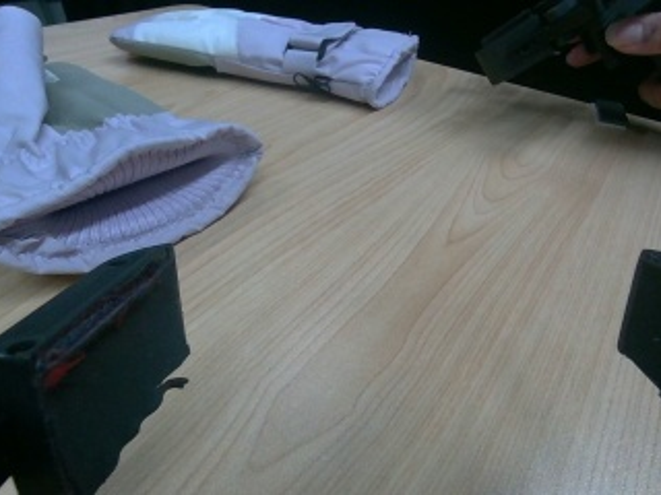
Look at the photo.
- Looking at this photo, what's the depth of the spot at [639, 417], in centimeters?
- approx. 13.4cm
- Measured from the camera, is the spot at [341, 174] farther than the spot at [385, 390]? Yes or no?
- yes
- So how far away from us is the spot at [515, 304] in this picture, in centimeters?
- approx. 17.3cm
- For the log: distance between the spot at [639, 417] and the spot at [46, 135], in centimeters?
- approx. 25.6cm
